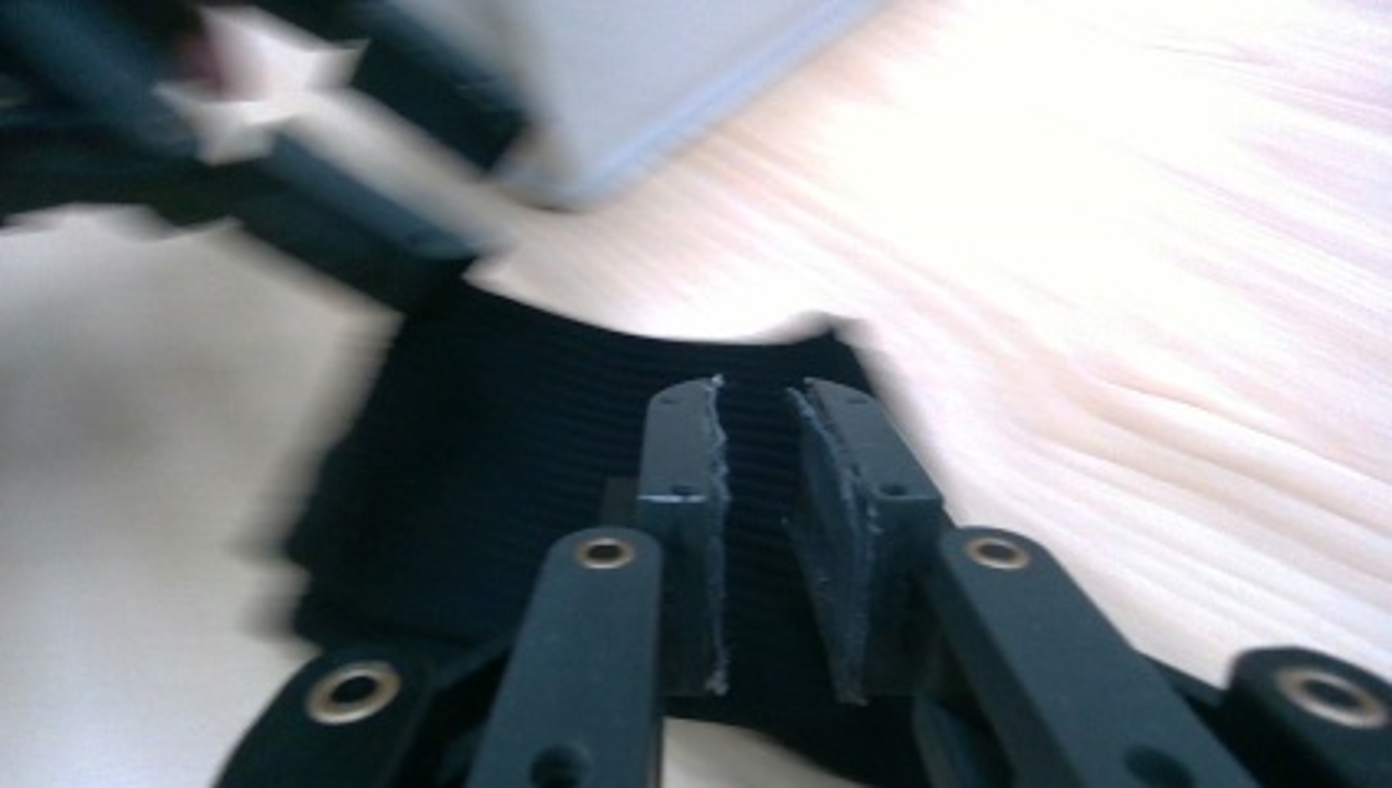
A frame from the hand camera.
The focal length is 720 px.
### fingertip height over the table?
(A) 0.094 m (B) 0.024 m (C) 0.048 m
C

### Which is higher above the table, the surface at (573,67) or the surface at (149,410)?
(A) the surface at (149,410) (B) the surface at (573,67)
B

